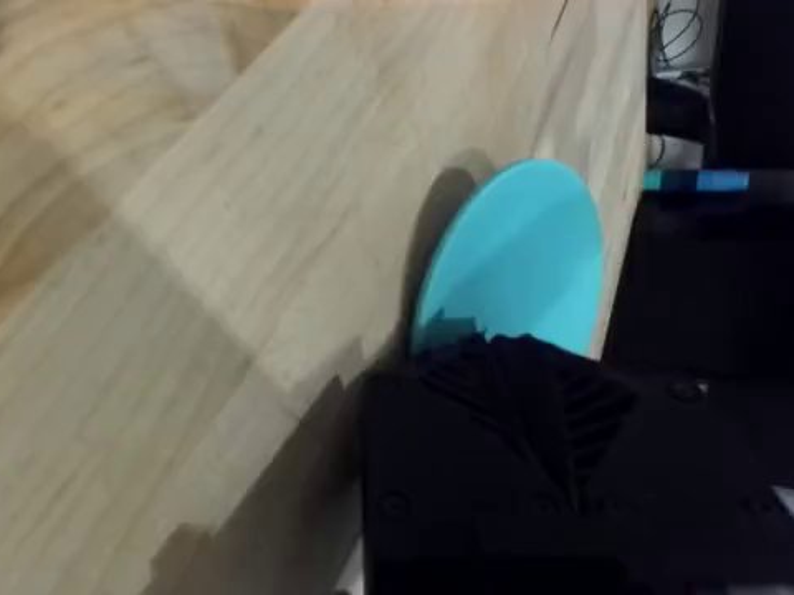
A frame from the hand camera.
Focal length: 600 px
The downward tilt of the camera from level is 25 degrees.
